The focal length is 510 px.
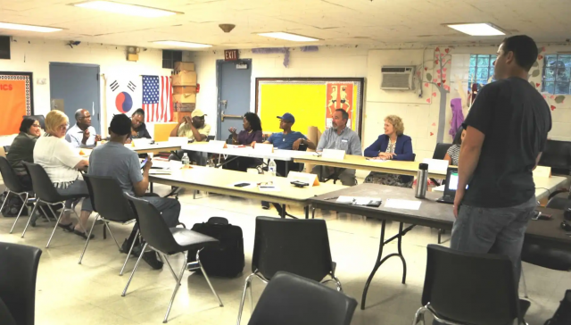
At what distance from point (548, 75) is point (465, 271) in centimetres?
630

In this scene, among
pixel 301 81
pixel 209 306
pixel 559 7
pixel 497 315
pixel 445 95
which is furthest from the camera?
pixel 301 81

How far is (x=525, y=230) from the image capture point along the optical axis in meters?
2.50

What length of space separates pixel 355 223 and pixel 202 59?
6.58 metres

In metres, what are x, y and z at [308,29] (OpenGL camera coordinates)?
(0.30, 1.74, -6.68)

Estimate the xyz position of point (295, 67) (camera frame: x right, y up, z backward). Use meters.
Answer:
(0.19, 1.80, -9.74)

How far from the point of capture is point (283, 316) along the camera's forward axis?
5.91ft

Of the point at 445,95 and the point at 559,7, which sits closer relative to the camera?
the point at 559,7

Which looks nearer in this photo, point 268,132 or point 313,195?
point 313,195

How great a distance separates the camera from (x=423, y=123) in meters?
8.45

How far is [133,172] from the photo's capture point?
424 centimetres

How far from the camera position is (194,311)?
11.2ft

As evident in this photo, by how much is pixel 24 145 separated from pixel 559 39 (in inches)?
272

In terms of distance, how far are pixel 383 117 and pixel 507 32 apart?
2805mm

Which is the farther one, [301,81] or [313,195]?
[301,81]

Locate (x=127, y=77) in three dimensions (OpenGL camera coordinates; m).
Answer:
(-3.15, 1.70, -10.22)

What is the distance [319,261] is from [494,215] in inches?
35.6

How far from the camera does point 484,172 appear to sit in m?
2.38

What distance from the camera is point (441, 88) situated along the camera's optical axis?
8.23 meters

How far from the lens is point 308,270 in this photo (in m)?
2.74

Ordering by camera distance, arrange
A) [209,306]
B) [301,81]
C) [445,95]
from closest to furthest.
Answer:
[209,306] < [445,95] < [301,81]

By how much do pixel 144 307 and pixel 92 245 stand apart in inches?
62.4

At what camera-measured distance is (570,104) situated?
23.9ft
